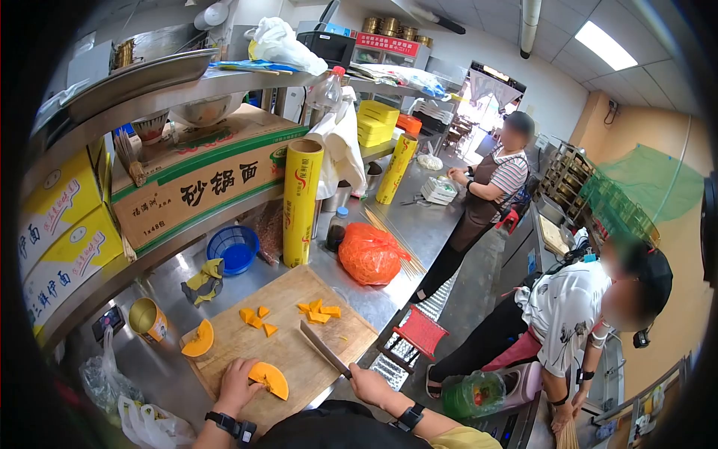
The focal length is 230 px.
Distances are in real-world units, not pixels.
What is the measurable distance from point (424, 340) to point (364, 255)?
0.804 m

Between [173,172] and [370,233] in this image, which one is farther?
[370,233]

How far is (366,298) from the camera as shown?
72.9 cm

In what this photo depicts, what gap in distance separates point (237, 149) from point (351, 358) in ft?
1.861

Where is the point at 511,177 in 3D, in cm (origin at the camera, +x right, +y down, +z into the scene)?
(86.3, -31.9, 117.2)

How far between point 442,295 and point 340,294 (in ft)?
5.025

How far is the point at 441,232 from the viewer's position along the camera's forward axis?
1.174m

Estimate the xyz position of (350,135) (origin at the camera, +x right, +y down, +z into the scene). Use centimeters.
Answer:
(-4.8, -24.9, 56.9)

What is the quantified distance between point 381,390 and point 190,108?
0.778 metres

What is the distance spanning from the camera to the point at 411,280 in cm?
85.4

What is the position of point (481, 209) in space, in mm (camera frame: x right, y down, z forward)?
(763, -138, 1423)

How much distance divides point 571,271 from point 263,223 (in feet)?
3.439

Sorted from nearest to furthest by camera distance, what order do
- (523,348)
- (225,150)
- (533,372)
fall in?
(225,150) → (523,348) → (533,372)

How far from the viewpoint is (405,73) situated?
86.7 cm

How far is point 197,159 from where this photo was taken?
0.320m

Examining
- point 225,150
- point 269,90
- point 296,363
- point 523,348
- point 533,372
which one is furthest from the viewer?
point 533,372

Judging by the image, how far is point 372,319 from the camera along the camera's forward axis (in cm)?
67.7

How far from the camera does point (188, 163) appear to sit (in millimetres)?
302

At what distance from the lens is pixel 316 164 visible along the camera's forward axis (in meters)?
0.503

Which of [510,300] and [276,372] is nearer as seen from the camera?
[276,372]

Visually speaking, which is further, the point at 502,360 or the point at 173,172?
the point at 502,360

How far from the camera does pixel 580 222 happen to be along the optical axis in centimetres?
213.5

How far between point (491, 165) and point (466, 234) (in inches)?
19.85
